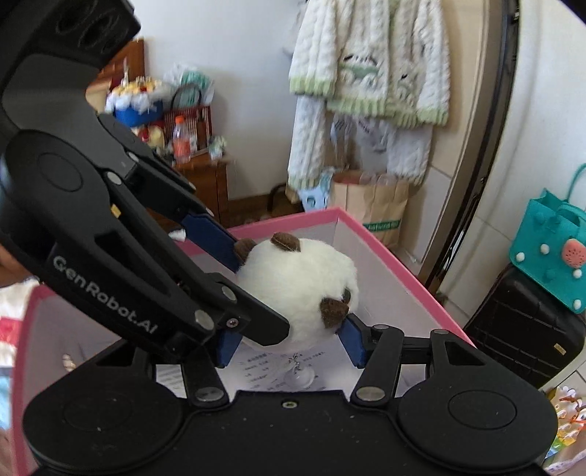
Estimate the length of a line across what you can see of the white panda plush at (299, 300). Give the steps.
Real span ≈ 6.0 cm
Opposite edges: (290, 234), (306, 349)
Span in pixels = √((306 - 290)² + (349 - 234)²) = 116 px
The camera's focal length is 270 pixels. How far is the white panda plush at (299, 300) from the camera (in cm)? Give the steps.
Distance from the camera = focal length × real span / span in pixels = 270 × 6.0 / 116 = 14.0 cm
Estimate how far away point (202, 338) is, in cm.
8.2
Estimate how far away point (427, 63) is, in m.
0.661
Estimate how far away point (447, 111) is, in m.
0.734
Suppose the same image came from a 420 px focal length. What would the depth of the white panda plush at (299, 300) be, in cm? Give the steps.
Distance from the camera = focal length × real span / span in pixels = 420 × 6.0 / 116 = 21.7 cm
